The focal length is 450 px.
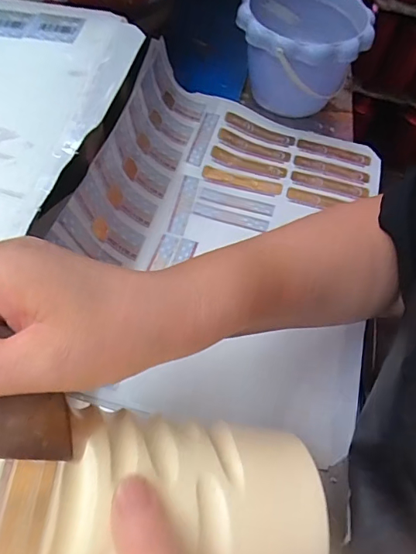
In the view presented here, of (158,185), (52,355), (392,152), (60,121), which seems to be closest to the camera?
(52,355)

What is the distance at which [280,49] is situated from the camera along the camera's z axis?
0.478 meters

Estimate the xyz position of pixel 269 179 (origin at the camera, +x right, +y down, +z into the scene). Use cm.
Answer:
(7.3, -11.4, 52.7)

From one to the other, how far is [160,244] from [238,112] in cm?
21.4

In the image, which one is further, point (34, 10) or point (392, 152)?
point (392, 152)

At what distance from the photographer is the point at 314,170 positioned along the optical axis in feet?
1.780

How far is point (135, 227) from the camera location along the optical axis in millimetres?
461

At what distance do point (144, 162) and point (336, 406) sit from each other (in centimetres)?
31.5

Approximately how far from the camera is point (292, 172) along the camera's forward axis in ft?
1.750

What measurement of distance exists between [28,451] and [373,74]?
1.243 metres

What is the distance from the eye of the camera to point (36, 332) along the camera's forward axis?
187 millimetres

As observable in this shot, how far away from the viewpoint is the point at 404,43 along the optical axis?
1106 millimetres

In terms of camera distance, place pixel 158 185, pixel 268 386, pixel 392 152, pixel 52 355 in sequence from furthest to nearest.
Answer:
pixel 392 152 → pixel 158 185 → pixel 268 386 → pixel 52 355

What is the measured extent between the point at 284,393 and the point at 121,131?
0.969ft

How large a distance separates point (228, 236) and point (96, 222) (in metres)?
0.137

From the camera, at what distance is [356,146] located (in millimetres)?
564

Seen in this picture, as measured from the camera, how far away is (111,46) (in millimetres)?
412

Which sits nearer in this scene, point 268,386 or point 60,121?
point 60,121

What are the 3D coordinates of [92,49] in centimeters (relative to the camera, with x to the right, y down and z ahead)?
(-10.3, -20.3, 40.8)

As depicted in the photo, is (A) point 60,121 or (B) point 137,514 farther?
(A) point 60,121

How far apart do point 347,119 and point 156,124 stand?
263 millimetres

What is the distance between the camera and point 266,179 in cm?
52.6

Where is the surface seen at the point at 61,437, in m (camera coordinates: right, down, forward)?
(-0.067, 0.074, 0.207)
